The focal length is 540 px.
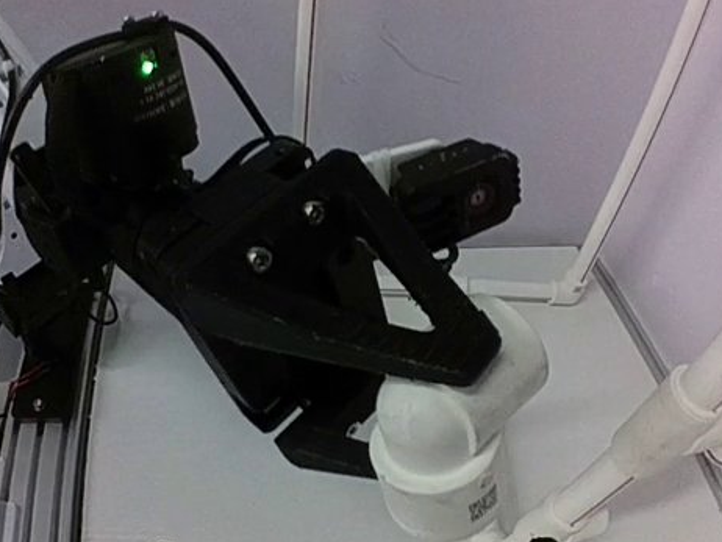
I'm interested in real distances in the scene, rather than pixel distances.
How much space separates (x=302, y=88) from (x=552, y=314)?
17.86 inches

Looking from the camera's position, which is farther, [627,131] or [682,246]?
[627,131]

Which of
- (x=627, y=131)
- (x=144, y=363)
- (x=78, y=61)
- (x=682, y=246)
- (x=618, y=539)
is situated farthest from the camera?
(x=627, y=131)

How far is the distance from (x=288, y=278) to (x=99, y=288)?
21.88 inches

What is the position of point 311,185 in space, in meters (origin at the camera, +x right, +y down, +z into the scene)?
(-0.014, -0.024, 0.151)

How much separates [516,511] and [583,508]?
0.221 metres

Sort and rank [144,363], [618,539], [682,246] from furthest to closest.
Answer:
[682,246], [144,363], [618,539]

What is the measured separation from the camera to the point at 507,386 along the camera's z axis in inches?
5.02

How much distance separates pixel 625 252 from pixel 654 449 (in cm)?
62.3

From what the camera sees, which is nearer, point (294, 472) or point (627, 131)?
point (294, 472)

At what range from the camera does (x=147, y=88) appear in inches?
7.39

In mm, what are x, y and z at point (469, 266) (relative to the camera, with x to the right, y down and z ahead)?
(156, -7, 762)

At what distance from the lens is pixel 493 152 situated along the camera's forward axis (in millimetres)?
212

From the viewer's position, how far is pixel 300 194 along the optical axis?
15.0 centimetres

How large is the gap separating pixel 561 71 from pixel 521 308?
32.3 centimetres

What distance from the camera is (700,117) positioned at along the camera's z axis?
0.602 meters

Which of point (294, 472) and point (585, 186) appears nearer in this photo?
point (294, 472)

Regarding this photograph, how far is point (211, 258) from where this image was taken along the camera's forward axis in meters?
0.135

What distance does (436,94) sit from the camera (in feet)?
2.070

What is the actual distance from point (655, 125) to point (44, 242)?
0.582 m

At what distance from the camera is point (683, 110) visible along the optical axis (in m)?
0.633

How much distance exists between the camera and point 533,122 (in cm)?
68.5

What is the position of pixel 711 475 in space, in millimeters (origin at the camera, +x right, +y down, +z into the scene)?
(441, 250, 541)
